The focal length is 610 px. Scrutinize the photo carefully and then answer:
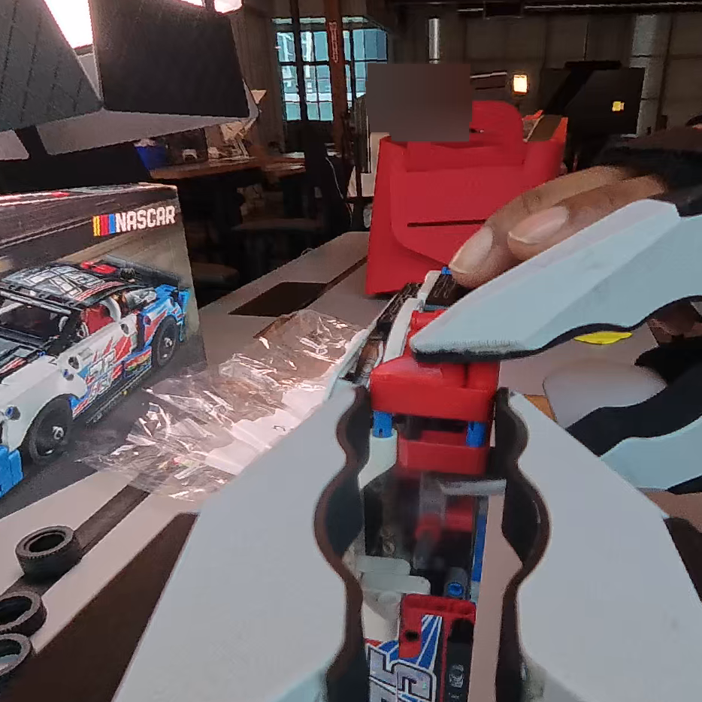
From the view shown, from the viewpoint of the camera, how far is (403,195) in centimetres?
104.1

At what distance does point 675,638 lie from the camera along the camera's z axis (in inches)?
2.55

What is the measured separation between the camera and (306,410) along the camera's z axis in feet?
2.15

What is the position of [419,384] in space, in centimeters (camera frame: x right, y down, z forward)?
(1.7, 0.9, 14.6)

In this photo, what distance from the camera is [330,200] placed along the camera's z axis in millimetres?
3451

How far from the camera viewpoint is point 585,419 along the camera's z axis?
15.9 centimetres

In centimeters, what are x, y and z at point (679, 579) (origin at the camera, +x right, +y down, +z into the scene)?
(4.5, 3.1, 7.3)

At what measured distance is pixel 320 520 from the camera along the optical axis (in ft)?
0.30

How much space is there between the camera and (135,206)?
662mm

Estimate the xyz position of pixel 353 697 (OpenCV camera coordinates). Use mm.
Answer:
(0, 43, 70)

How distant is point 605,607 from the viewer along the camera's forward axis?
0.231ft

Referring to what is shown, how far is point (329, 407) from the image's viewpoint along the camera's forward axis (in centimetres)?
12.4
